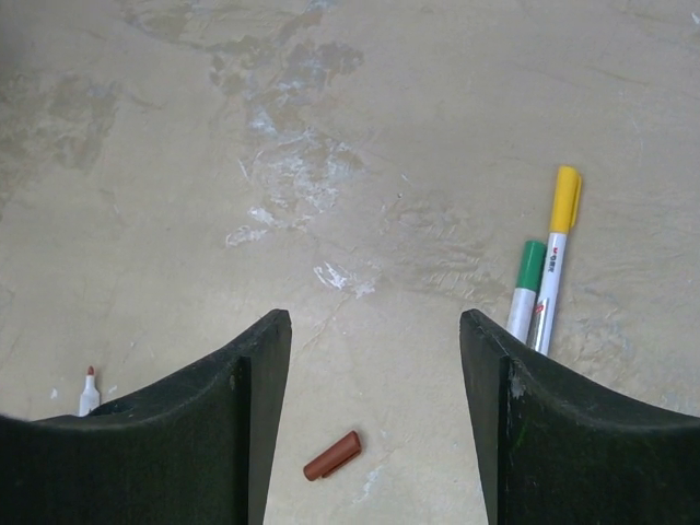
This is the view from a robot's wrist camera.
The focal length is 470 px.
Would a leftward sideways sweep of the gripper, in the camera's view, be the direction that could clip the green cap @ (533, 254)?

No

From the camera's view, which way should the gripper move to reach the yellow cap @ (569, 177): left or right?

Right

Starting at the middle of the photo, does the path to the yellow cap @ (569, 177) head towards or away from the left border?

Away from

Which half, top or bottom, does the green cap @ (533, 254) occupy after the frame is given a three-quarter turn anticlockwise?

Bottom

